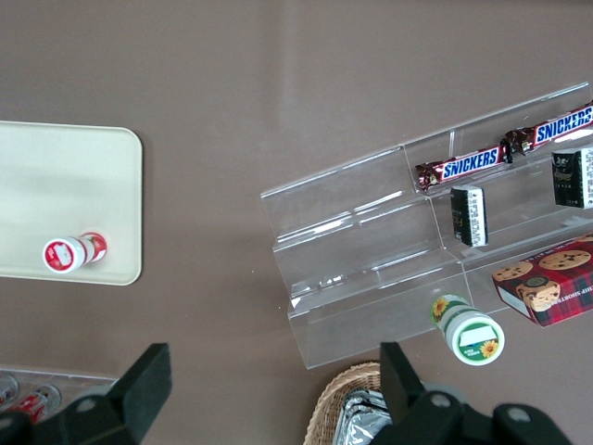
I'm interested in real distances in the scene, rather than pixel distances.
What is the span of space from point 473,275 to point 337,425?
31.8cm

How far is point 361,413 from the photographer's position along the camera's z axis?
21.82 inches

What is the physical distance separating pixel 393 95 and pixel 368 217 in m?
0.186

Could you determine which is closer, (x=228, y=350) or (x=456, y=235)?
(x=456, y=235)

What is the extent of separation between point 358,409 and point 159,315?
35.2 cm

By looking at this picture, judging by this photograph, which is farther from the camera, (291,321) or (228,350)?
(228,350)

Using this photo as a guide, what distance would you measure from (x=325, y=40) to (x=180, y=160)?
0.942 feet

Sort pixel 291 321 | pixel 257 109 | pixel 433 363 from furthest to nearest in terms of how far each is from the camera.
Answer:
pixel 433 363
pixel 257 109
pixel 291 321

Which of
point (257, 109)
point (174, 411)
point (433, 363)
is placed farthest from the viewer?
point (174, 411)

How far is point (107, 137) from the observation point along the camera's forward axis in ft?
1.912

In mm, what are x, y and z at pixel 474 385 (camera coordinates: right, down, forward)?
(285, 273, 611)

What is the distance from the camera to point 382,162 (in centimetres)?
56.3

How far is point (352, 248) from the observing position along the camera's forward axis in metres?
0.584

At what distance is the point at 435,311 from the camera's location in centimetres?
41.9

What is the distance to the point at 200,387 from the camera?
0.635 m

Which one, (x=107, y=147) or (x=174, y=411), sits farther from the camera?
(x=174, y=411)

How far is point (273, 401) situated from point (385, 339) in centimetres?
26.2

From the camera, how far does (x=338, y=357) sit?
480mm

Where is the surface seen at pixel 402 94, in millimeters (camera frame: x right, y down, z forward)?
(150, -188, 551)

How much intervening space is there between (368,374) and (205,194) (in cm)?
38.8

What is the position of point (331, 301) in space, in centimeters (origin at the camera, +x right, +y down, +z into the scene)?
(4.2, 11.9, 53.4)

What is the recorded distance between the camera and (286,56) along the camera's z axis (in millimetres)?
548

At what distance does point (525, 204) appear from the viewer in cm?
56.6
